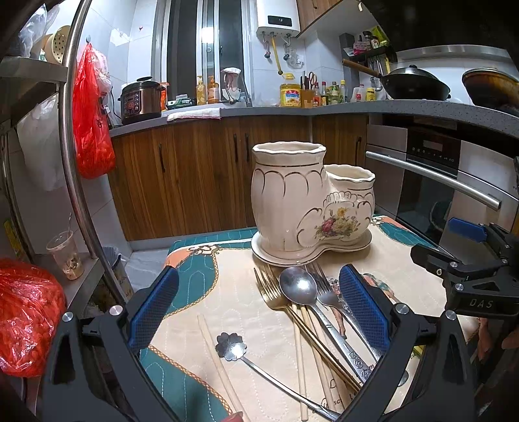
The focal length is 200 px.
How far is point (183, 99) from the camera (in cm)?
133.9
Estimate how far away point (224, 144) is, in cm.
100.5
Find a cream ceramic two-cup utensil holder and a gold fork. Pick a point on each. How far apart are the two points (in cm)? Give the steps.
Cream ceramic two-cup utensil holder: pixel (310, 207), depth ≈ 20.7 cm
Gold fork: pixel (272, 296), depth ≈ 21.2 cm
Difference in the image plane ≈ 10.8 cm
Depth difference = 21.2 - 20.7 = 0.5 cm
Straight-line distance = √(difference in the image plane² + depth difference²) = √(10.8² + 0.5²) = 10.8 cm
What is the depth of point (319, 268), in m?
0.235
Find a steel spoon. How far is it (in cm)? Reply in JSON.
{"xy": [298, 284], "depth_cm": 20.4}
